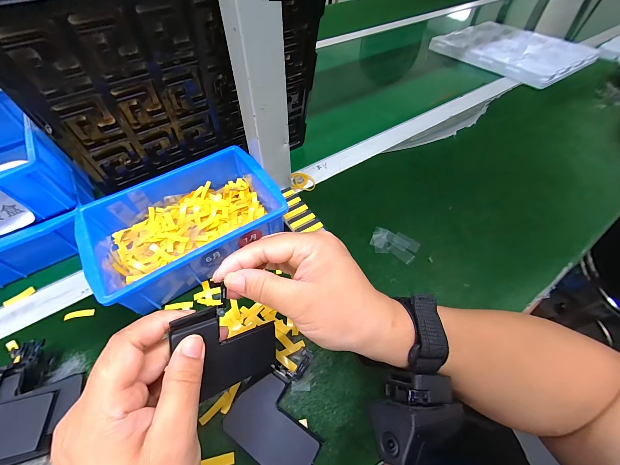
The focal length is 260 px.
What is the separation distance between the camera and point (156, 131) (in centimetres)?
28.9

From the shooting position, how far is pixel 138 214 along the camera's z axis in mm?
327

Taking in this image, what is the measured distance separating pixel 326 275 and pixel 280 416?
13.9 cm

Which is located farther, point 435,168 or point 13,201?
point 435,168

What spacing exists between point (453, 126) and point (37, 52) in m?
0.558

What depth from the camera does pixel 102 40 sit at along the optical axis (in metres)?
0.204

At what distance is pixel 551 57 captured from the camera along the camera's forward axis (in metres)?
0.636

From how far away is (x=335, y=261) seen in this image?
164 millimetres

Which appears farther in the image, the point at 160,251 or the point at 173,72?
the point at 160,251

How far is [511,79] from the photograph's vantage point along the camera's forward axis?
59.8 cm

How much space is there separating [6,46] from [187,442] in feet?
0.899

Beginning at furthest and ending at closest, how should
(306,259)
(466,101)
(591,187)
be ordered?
(466,101) > (591,187) > (306,259)

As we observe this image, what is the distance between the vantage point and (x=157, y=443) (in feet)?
0.405

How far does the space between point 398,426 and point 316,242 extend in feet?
0.377

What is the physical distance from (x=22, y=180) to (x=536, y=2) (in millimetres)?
1946

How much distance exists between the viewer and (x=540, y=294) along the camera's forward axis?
291 millimetres

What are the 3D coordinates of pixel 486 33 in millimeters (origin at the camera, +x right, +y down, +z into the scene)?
(496, -560, 735)

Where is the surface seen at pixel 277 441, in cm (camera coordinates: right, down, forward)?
(-2.5, 16.4, 20.5)

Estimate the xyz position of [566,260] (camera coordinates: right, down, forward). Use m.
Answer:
(0.302, 0.033, 0.309)

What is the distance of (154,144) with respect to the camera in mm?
299

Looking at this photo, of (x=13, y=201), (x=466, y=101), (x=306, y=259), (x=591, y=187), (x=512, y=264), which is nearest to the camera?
(x=306, y=259)

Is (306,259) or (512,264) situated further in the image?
(512,264)

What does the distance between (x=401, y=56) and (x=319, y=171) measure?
51.8 cm
